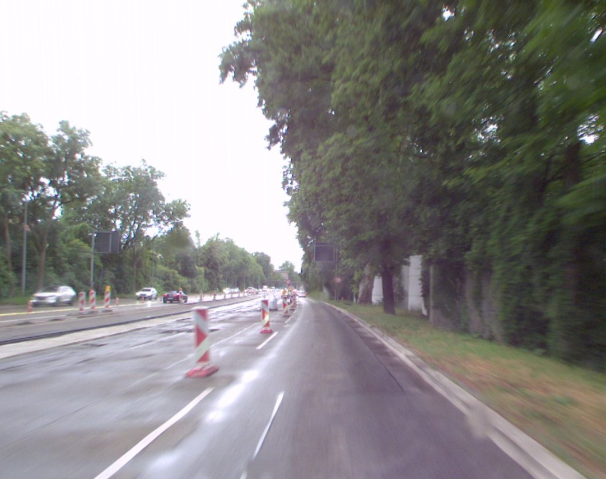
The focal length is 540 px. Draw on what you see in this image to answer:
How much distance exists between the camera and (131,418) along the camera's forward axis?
657 cm

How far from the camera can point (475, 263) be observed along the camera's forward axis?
16.8m

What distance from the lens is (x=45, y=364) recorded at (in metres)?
11.9

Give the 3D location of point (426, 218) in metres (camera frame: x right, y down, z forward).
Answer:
(4.49, -0.69, 19.48)

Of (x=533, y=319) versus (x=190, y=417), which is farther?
(x=533, y=319)

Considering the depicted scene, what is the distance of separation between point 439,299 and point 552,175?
769 cm

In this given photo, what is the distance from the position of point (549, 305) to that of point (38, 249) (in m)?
46.6

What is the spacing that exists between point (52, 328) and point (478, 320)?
16.0 meters

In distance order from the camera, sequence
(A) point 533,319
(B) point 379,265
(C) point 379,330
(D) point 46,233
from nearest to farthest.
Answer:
(A) point 533,319 < (C) point 379,330 < (B) point 379,265 < (D) point 46,233

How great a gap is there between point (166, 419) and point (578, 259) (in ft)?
41.0

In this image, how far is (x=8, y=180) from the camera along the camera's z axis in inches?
2123

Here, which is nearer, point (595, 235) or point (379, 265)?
point (595, 235)

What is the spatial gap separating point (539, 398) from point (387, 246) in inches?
1007

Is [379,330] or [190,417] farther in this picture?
[379,330]

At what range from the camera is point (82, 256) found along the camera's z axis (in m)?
59.9

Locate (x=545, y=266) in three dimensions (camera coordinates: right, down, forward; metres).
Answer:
(6.06, 0.71, 13.25)

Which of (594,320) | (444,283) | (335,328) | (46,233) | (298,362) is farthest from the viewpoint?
(46,233)

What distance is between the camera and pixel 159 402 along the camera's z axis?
7.43m

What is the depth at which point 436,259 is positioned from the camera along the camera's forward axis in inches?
887

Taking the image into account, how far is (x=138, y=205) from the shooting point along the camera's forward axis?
69922 mm

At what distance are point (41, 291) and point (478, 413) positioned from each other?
44867 millimetres

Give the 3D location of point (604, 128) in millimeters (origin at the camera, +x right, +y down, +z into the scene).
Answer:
(3097, -1102, 5548)

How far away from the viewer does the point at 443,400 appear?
7.17 m
